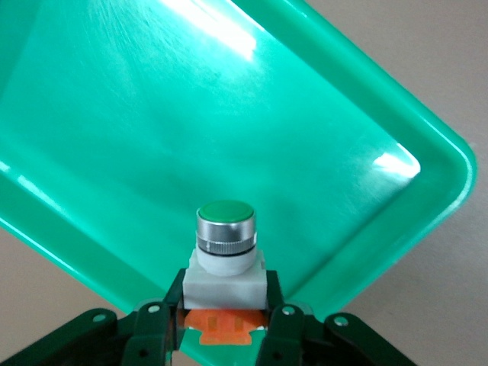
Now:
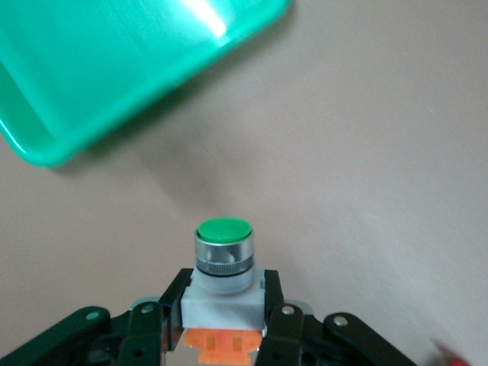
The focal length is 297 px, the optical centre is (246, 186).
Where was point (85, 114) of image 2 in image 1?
hidden
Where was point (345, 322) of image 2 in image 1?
on the gripper
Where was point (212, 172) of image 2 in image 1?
[401, 331]
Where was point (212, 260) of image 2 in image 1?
moved
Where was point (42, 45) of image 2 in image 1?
hidden
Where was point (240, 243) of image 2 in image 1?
moved
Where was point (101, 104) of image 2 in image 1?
hidden
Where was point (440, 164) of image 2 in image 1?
out of view
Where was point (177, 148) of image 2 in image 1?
hidden
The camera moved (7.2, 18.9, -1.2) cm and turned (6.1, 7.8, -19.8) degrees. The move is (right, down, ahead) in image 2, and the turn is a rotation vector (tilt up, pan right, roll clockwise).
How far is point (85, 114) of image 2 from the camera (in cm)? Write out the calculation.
Match in image 1: hidden, so can't triangulate
Depth ≈ 24.9 cm
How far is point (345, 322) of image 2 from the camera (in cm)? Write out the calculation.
Match in image 1: it moves with the camera, so can't triangulate
Depth ≈ 10.7 cm
